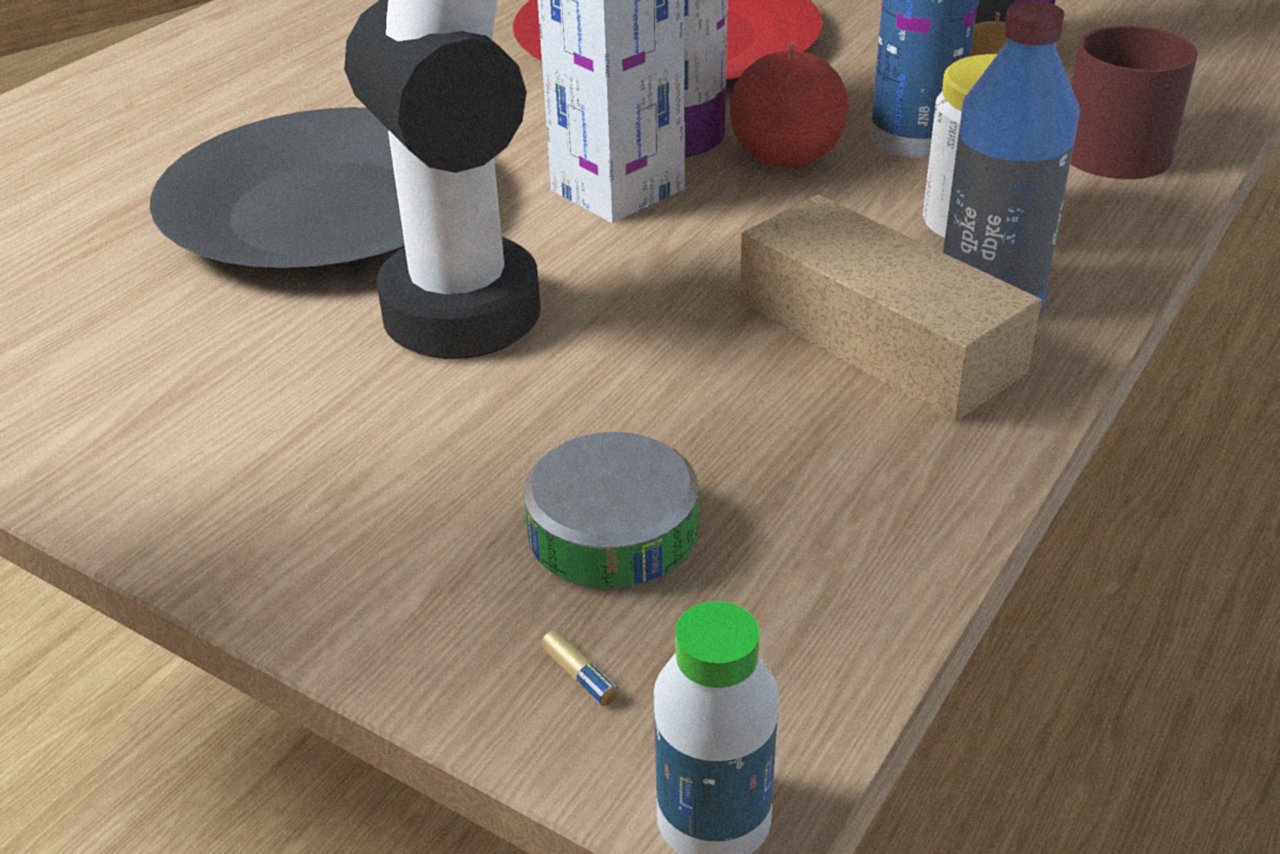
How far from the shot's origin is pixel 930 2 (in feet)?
3.052

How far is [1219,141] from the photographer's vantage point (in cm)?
101.1

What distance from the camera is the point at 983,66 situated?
86.8 centimetres

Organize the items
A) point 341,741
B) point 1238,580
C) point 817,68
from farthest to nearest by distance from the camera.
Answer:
point 1238,580
point 817,68
point 341,741

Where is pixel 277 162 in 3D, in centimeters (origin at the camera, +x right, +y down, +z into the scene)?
(-26.2, -19.1, 100.0)

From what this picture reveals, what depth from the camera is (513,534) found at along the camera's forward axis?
2.275 ft

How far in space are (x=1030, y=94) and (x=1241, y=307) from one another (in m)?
1.319

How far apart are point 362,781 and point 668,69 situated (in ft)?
2.480

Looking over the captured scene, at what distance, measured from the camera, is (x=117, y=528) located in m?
0.703

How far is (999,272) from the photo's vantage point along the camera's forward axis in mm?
810

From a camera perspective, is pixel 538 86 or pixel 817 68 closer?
pixel 817 68

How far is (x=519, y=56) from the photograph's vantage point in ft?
3.804

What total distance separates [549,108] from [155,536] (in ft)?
1.316

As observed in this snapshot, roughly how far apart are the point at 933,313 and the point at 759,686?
12.48 inches

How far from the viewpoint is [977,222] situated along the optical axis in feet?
2.617

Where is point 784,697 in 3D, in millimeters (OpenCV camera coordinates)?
(63, 119, 606)

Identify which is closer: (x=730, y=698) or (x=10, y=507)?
(x=730, y=698)
